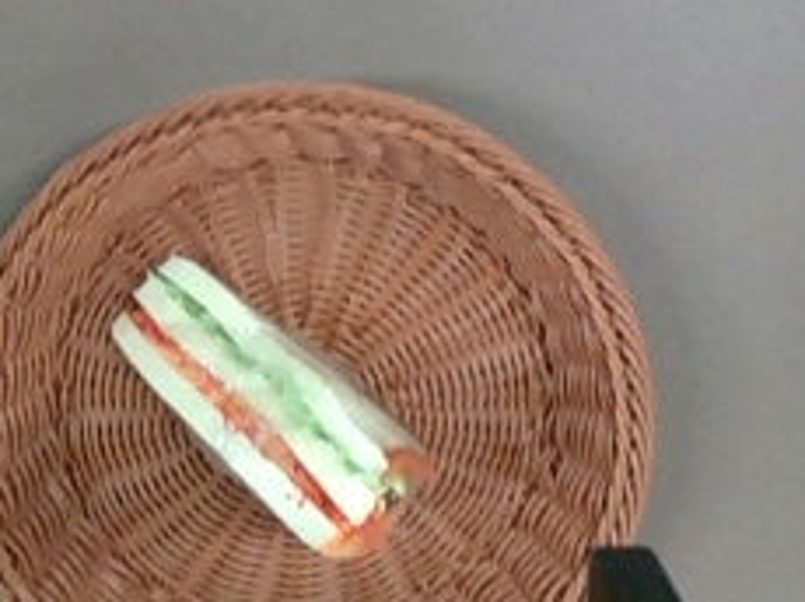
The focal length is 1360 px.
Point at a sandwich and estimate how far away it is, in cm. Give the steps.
Location: (271, 400)
Opposite edges: (212, 454), (311, 355)
Span in the image = sqrt((311 - 212)^2 + (454 - 355)^2) = 140 px
True span ≈ 5.4 cm
Depth = focal length * true span / span in the image = 1360 * 5.4 / 140 = 52.5 cm
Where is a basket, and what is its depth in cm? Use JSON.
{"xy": [68, 568], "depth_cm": 59.2}
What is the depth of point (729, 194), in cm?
61.3
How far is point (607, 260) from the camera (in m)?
0.559
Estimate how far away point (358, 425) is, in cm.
51.4
